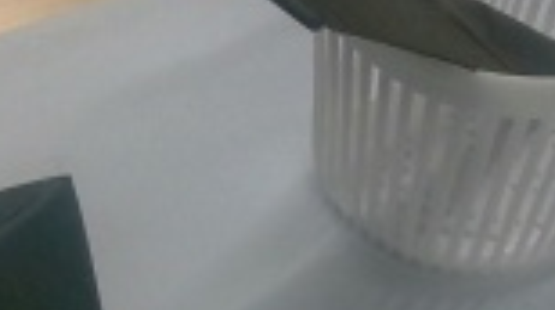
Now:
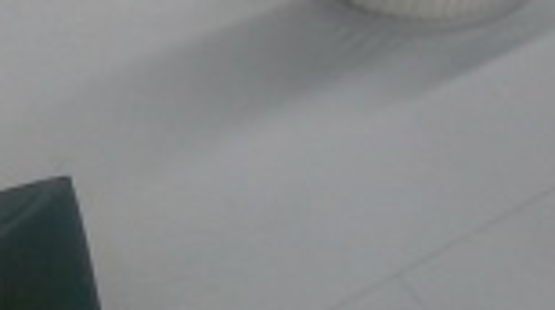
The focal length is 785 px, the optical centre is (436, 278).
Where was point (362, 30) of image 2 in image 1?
[419, 297]
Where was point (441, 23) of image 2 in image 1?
[520, 271]
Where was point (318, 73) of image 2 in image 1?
out of view
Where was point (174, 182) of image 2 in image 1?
out of view
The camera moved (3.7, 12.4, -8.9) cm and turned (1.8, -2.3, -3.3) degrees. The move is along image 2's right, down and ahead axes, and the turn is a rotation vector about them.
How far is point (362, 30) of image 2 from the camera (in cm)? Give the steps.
Same point in image 1: (419, 297)
Lens distortion: small
Corrected for the turn = (419, 297) rotated by (-1.8, 2.3, 3.3) degrees = (449, 322)
Parallax in y = 322 − 30 = 292 px
Pixels from centre = 322 − 278 = 44 px
Depth = (focal length × move down − pixels from centre × move ahead) / parallax = (785 × 12.4 − 44 × (-8.9)) / 292 = (9734 − (-391.6)) / 292 = 10125.6 / 292 = 34.7 cm
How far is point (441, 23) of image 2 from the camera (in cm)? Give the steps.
Same point in image 1: (520, 271)
Lens distortion: small
Corrected for the turn = (520, 271) rotated by (-1.8, 2.3, 3.3) degrees = (552, 301)
Parallax in y = 301 − 23 = 278 px
Pixels from centre = 301 − 278 = 23 px
Depth = (focal length × move down − pixels from centre × move ahead) / parallax = (785 × 12.4 − 23 × (-8.9)) / 278 = (9734 − (-204.7)) / 278 = 9938.7 / 278 = 35.8 cm
